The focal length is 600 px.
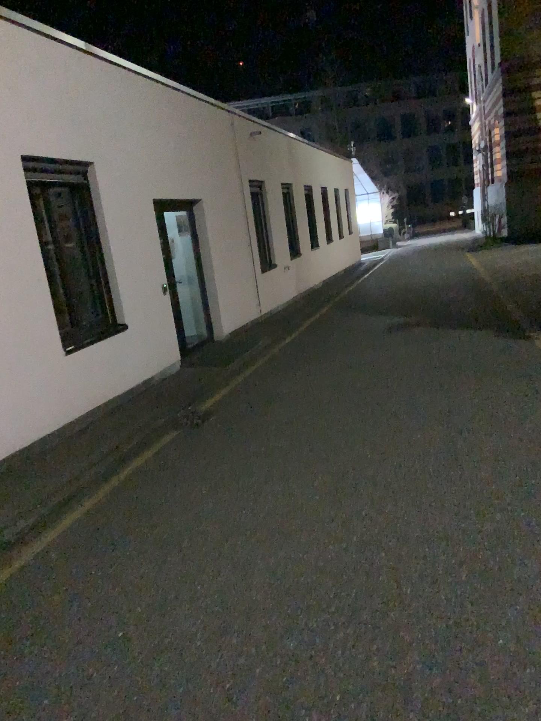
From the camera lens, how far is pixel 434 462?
372cm

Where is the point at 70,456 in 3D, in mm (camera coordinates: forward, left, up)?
(4891, 1633, -852)

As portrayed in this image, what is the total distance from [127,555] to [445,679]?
1.80 metres

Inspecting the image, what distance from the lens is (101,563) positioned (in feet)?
10.3

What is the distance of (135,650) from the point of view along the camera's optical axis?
7.79 feet

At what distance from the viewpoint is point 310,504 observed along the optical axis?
3.42 meters

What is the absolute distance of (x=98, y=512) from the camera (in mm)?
3764

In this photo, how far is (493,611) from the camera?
7.42ft

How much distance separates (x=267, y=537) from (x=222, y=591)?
0.48 metres

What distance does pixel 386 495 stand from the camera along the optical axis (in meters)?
3.36

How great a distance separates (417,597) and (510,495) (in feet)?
3.30

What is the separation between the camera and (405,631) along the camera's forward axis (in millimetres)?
2229

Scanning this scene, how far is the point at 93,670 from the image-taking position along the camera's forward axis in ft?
7.55

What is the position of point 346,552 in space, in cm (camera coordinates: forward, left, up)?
(284, -37, -95)

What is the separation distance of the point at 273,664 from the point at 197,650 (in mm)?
328

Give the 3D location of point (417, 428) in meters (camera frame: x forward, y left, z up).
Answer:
(4.38, -1.09, -0.56)
